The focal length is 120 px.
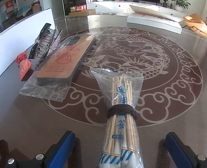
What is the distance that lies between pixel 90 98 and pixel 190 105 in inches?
5.51

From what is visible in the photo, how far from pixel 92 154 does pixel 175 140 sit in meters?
0.08

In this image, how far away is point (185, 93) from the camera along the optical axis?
14.4 centimetres

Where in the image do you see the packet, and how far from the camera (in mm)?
(24, 64), 203 mm

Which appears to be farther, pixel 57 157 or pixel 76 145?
pixel 76 145

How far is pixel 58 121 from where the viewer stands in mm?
132

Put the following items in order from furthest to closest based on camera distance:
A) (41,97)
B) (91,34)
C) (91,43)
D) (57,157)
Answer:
(91,34) > (91,43) > (41,97) > (57,157)

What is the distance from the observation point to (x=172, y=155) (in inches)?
3.04

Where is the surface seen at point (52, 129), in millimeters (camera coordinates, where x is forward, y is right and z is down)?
(125, -65, 52)

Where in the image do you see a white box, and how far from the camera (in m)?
(153, 21), 0.355 m

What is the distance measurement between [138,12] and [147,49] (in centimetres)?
30.7

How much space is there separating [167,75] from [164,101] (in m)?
0.06

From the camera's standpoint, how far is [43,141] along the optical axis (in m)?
0.12

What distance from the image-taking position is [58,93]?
162 mm

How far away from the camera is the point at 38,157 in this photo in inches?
2.48

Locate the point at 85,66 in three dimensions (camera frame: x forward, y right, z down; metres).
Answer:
(0.205, -0.032, -0.032)

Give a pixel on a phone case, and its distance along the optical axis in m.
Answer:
[63,63], 0.199 m

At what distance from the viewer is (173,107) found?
0.427 feet

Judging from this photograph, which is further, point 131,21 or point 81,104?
point 131,21

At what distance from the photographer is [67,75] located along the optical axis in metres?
0.17
